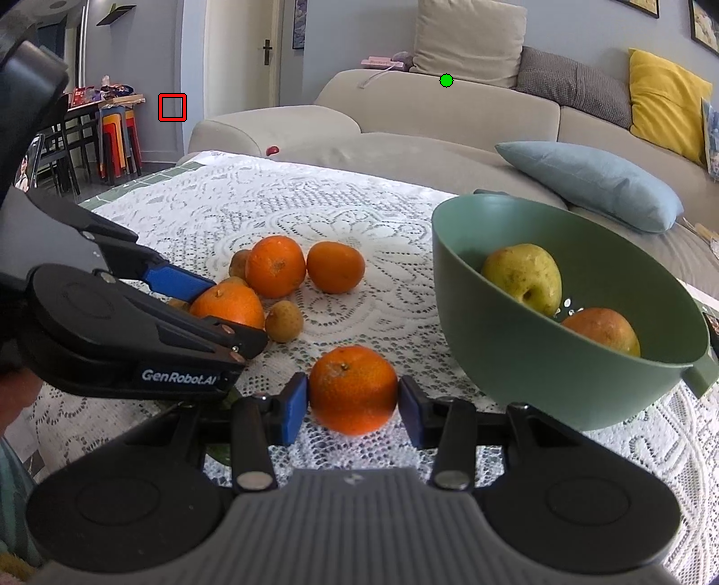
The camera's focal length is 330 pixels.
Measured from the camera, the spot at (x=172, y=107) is 185.1 centimeters away.
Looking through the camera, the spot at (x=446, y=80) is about 105.1 centimeters away.
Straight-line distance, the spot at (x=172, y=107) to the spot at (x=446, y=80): 191.8 centimeters.
